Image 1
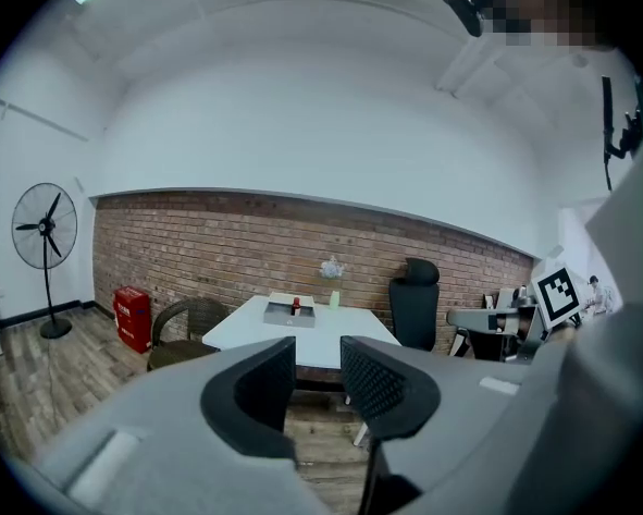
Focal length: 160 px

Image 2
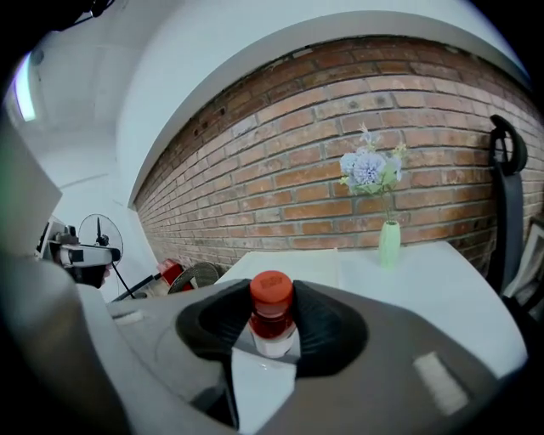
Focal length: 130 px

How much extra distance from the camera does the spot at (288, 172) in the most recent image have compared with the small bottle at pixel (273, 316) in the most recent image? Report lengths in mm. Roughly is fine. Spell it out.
Three hundred twenty-four millimetres.
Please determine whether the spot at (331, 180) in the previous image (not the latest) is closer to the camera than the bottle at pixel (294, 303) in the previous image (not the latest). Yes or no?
No.
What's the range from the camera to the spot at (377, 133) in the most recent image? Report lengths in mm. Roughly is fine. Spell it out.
Two hundred sixty millimetres.
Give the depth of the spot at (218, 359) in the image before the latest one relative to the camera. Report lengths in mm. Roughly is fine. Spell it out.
Sixty-eight millimetres.
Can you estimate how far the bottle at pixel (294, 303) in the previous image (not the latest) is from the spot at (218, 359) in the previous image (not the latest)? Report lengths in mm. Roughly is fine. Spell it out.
Seven hundred sixty-four millimetres.
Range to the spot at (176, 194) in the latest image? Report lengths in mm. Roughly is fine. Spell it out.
Seven hundred sixty millimetres.
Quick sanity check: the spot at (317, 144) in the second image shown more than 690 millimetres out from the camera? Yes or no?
No.
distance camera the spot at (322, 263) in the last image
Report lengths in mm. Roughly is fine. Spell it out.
Two hundred eighty-one millimetres.
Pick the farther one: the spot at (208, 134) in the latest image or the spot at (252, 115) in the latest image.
The spot at (208, 134) in the latest image.
